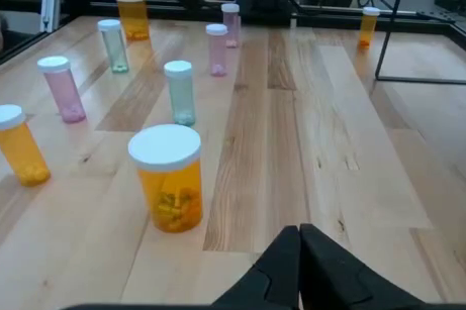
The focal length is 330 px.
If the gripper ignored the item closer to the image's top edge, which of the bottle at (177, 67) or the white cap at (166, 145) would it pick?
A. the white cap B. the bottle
A
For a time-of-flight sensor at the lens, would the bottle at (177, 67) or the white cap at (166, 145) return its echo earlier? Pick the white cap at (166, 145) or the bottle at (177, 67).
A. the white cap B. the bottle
A
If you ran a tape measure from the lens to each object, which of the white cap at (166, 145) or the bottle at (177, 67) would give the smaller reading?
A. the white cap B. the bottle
A
